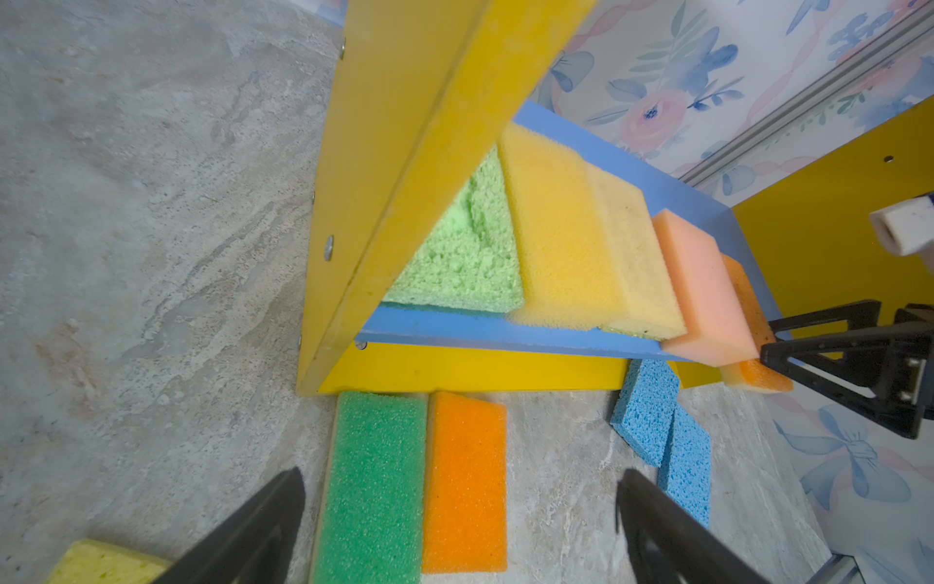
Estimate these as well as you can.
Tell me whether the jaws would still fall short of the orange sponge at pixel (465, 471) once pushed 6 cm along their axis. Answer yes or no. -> yes
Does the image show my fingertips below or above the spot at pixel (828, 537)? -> above
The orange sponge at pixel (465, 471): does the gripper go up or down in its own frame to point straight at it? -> down
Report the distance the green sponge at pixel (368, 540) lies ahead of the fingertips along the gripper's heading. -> 6.3 cm
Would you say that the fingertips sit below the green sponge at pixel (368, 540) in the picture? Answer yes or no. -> no
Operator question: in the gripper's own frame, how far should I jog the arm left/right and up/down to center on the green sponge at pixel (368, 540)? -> left by 5.7 cm, down by 13.6 cm
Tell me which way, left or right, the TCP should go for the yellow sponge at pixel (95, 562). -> left
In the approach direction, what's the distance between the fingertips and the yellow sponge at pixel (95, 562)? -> 2.8 cm
